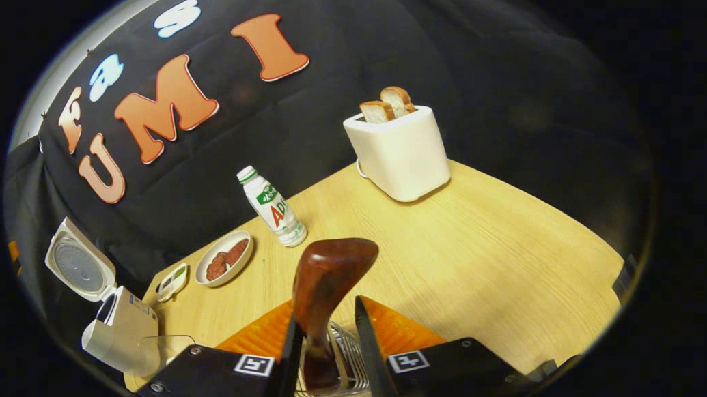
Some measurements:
camera-to-pixel x=214, y=254 distance (cm) = 52.4
closer to camera (pixel x=448, y=289 vs pixel x=376, y=128) = pixel x=448, y=289
depth separation pixel x=453, y=225 to pixel x=385, y=196 (cm) = 15.3
